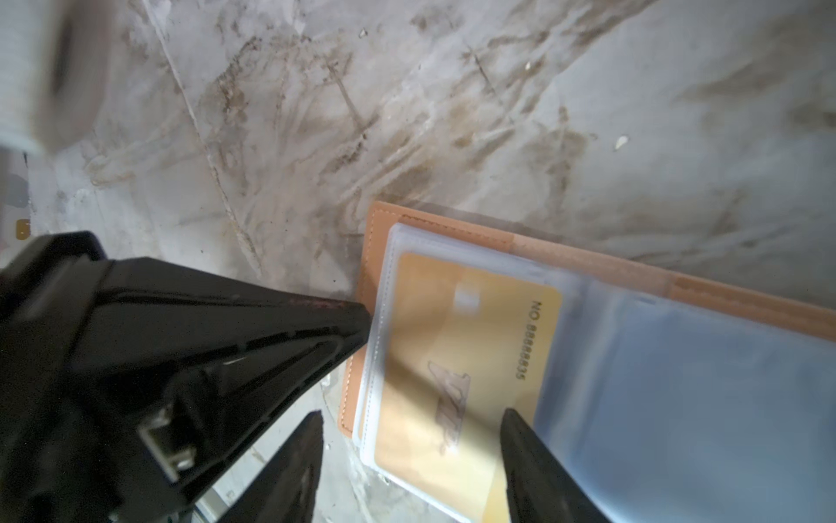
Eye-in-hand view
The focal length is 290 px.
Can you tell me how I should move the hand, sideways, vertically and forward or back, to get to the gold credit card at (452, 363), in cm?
right: 1.4, up: 1.0, forward: 1.6
